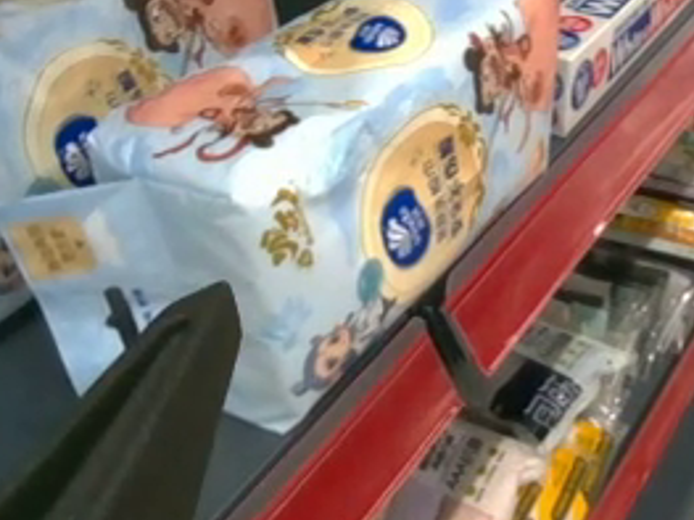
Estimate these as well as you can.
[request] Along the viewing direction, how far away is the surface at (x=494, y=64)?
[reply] 34.4 cm, roughly.
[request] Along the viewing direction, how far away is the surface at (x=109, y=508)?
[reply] 9.1 cm, roughly.
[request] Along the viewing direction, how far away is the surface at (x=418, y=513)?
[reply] 70.9 cm, roughly.
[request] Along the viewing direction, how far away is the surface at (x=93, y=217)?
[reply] 28.4 cm, roughly.
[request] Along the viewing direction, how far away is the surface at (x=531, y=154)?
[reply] 39.0 cm, roughly.
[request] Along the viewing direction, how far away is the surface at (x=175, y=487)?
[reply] 10.8 cm, roughly.
